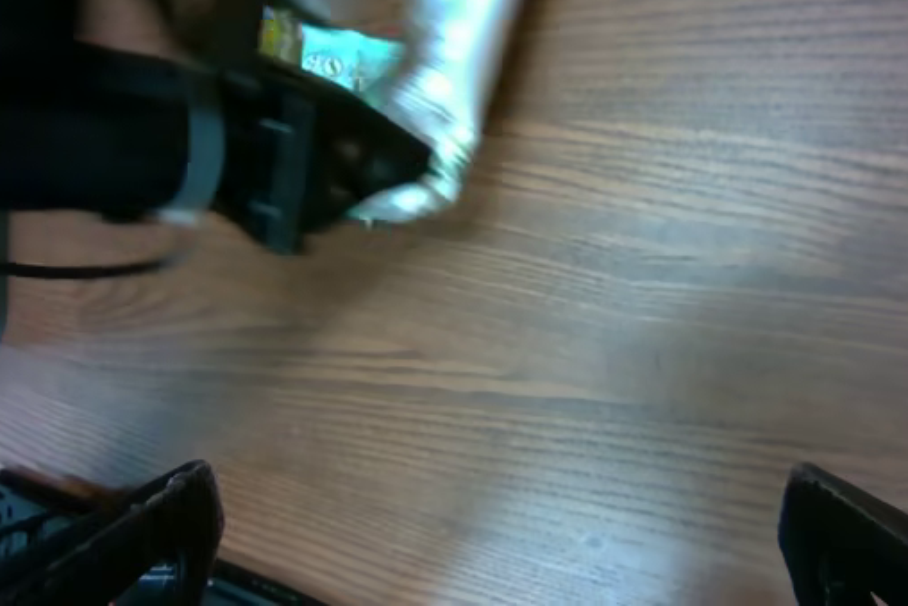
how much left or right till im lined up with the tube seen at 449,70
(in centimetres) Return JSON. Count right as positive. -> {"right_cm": -2.8}
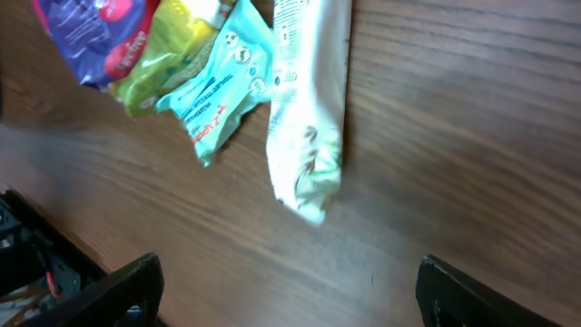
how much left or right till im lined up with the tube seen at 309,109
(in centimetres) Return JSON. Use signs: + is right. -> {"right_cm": 1.3}
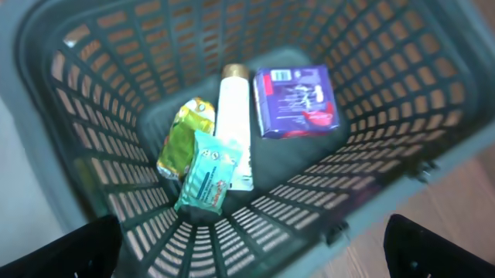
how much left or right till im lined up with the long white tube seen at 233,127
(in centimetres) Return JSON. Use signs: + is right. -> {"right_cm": -2.6}
